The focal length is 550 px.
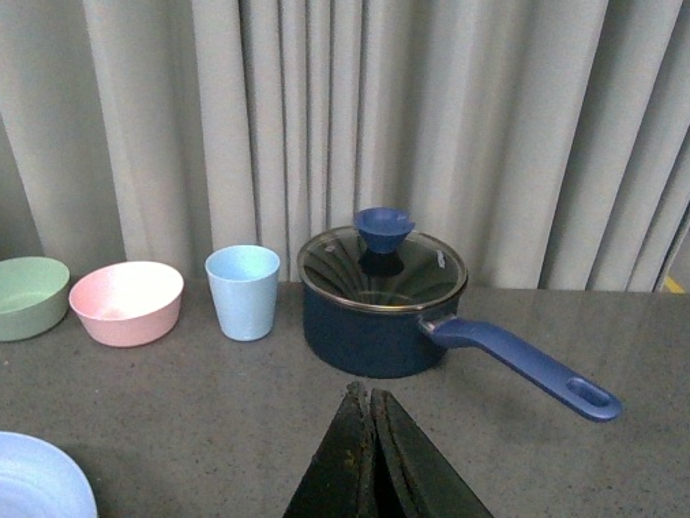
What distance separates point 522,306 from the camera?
66.9cm

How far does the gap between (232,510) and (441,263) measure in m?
0.31

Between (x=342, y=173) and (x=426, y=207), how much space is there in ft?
0.38

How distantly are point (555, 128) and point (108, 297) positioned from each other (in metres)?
0.52

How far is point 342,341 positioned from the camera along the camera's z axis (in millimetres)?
517

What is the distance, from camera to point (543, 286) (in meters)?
0.72

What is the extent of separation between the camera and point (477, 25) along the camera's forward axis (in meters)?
0.55

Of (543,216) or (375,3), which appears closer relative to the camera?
(375,3)

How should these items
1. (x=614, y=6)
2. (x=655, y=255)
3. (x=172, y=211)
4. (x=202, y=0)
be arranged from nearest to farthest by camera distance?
(x=202, y=0) → (x=614, y=6) → (x=172, y=211) → (x=655, y=255)

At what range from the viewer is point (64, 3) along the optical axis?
543mm

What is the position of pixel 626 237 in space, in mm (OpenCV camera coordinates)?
(336, -25, 670)

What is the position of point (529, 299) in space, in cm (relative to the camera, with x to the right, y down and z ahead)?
(22.7, 5.0, 68.2)

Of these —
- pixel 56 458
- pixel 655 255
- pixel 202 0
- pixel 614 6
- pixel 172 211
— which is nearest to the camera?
pixel 56 458

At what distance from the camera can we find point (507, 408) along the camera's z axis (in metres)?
0.51

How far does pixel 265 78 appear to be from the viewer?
55.2cm

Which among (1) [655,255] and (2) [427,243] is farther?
(1) [655,255]

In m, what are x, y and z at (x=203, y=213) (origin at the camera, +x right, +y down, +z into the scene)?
(-0.173, -0.056, 0.660)

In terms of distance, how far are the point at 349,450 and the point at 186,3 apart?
1.834ft

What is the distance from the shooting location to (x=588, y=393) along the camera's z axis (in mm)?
377

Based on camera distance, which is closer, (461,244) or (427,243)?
(427,243)

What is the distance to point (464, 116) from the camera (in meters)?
0.60

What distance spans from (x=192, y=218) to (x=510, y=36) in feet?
1.35

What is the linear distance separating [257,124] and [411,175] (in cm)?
19.5
